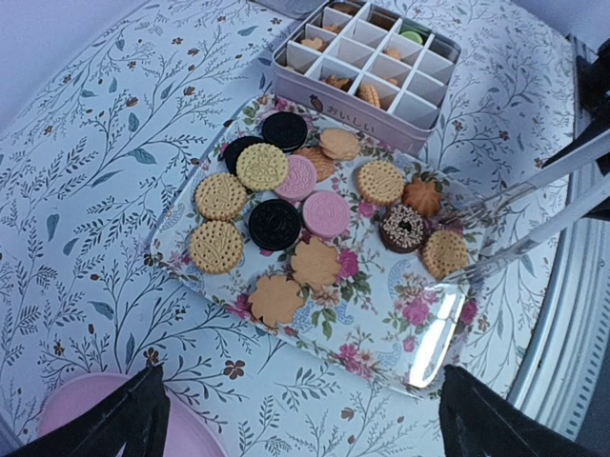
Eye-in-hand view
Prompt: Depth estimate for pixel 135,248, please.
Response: 0.283 m

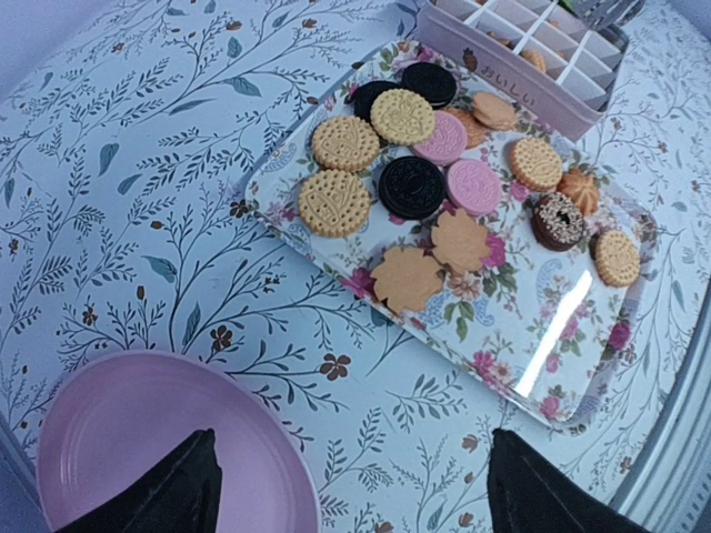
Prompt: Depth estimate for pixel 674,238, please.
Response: 0.281 m

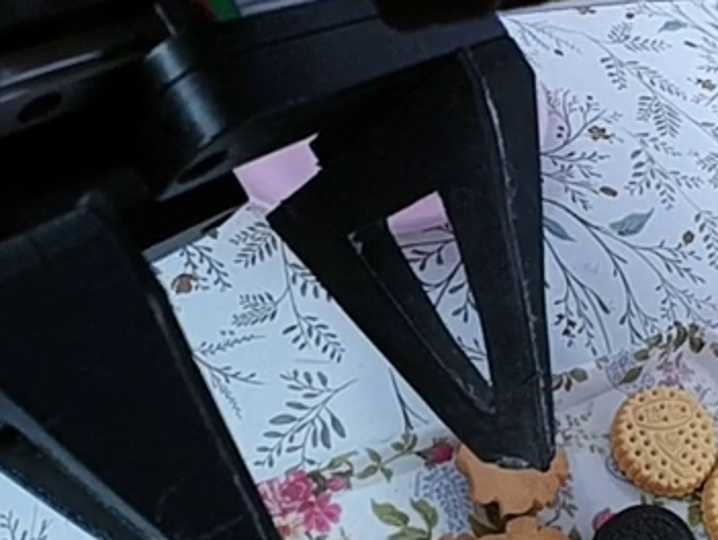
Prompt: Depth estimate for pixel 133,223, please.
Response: 0.113 m

